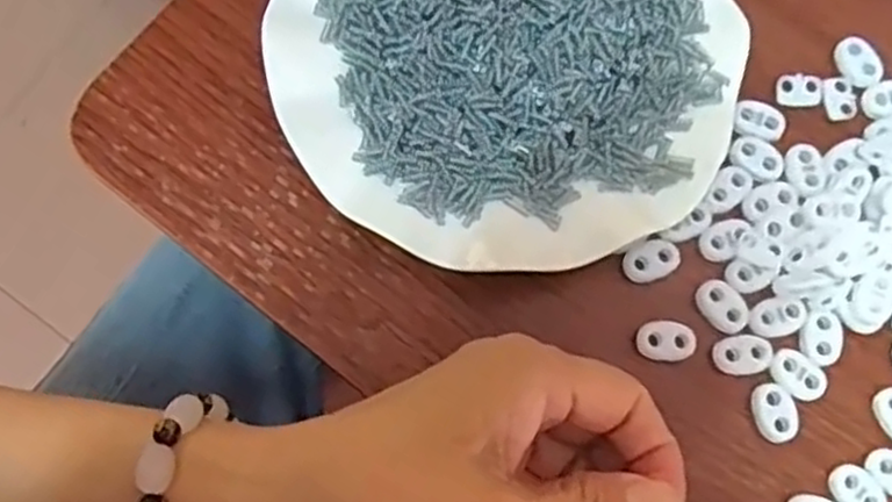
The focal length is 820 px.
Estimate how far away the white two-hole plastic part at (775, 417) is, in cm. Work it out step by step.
Edges: (774, 383), (774, 443)
Real span ≈ 2.3 cm
Span in pixels = 443 − 383 = 60 px
Distance from the camera = focal length × real span ÷ span in pixels = 820 × 2.3 ÷ 60 = 31.4 cm
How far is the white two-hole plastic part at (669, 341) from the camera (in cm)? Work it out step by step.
Edges: (634, 341), (697, 341)
Real span ≈ 2.4 cm
Span in pixels = 697 − 634 = 63 px
Distance from the camera = focal length × real span ÷ span in pixels = 820 × 2.4 ÷ 63 = 31.2 cm
